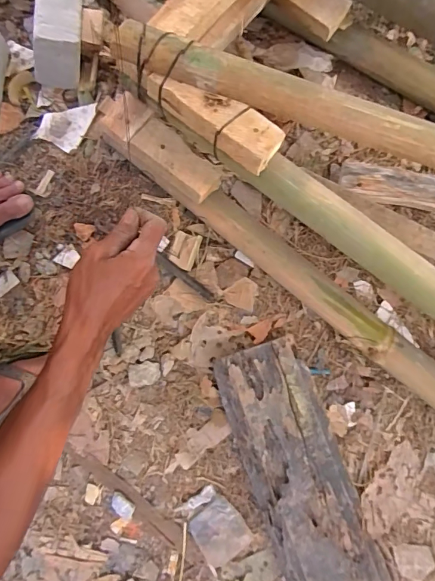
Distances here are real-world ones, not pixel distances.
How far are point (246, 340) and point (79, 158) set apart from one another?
1.313 ft

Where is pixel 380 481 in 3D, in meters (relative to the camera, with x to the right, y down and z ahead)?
(0.240, 0.281, 0.648)

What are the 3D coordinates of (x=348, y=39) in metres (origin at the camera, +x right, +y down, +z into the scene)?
(0.215, -0.416, 0.673)

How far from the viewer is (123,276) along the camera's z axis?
393 mm

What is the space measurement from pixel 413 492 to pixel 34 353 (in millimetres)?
602

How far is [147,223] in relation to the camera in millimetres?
415

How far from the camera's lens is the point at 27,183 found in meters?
0.644

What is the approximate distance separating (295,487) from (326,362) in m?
0.184

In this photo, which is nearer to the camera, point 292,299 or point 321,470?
point 321,470

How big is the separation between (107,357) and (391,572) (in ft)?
1.672

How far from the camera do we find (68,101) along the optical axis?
2.216ft

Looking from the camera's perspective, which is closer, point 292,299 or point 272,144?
point 272,144

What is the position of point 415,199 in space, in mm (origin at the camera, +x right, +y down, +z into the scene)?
(319, -150, 685)

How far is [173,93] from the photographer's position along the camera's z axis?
50.0 cm

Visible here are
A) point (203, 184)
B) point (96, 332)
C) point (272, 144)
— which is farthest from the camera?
point (203, 184)

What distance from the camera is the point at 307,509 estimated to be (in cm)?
58.3

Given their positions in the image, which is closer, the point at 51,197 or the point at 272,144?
the point at 272,144

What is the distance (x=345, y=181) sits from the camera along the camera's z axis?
0.670 m

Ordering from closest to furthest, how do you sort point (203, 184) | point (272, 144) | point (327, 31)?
point (272, 144) → point (203, 184) → point (327, 31)

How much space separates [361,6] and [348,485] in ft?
2.519

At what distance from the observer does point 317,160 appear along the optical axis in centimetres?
69.3

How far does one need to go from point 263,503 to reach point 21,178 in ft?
2.012

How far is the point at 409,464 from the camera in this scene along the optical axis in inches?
25.85
